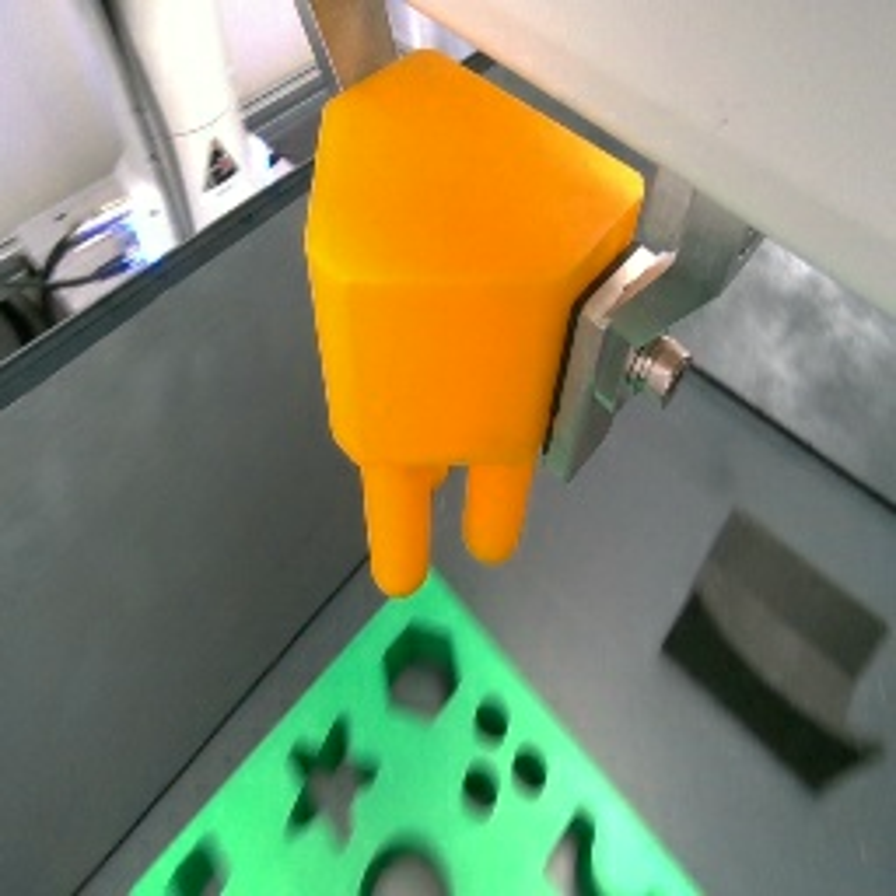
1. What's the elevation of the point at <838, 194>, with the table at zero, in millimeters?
about 370 mm
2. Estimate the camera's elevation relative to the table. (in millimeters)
about 403 mm
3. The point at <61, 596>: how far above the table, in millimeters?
about 99 mm
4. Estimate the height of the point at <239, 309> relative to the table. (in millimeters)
about 142 mm
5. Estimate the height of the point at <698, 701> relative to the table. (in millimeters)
about 0 mm
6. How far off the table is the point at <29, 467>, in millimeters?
about 144 mm
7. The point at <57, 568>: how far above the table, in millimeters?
about 108 mm
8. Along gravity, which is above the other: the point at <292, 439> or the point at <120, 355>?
the point at <120, 355>
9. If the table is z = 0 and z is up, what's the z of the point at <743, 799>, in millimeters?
about 0 mm
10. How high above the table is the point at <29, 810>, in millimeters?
about 44 mm
